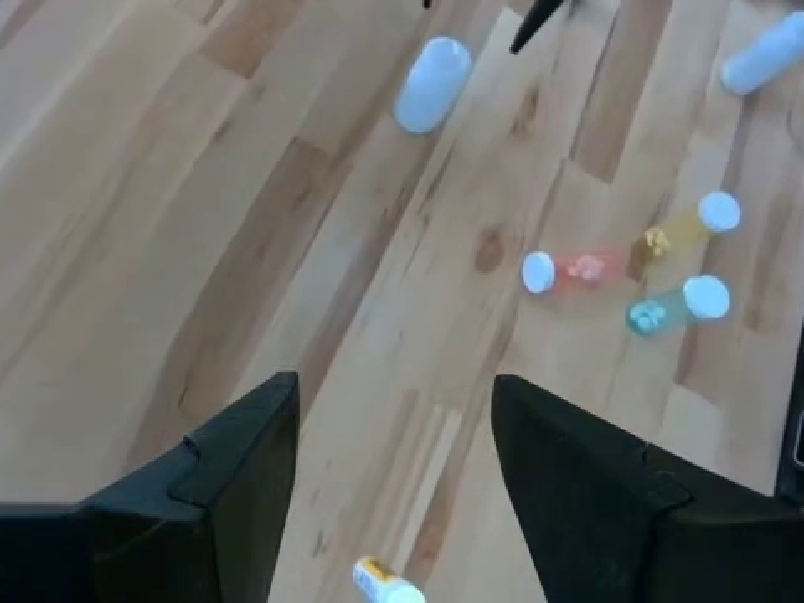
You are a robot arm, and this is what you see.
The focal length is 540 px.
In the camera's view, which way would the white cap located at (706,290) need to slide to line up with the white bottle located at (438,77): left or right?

left

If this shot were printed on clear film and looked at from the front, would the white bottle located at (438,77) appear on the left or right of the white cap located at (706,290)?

left

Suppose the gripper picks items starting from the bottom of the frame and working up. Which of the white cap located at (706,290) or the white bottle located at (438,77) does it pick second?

the white bottle

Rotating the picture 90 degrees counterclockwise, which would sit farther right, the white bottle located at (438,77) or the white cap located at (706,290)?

the white cap

